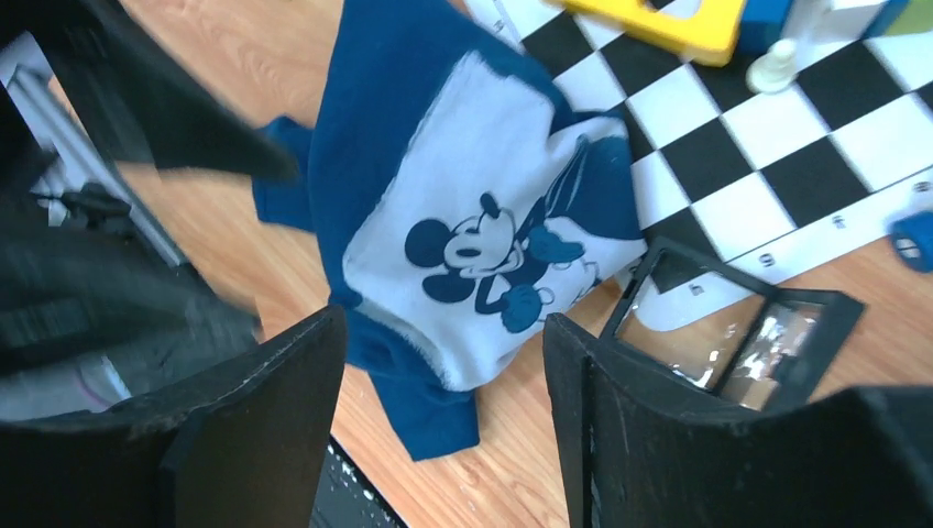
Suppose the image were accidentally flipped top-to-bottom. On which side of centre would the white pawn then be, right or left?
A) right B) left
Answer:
A
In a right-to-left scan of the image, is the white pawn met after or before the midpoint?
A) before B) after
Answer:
A
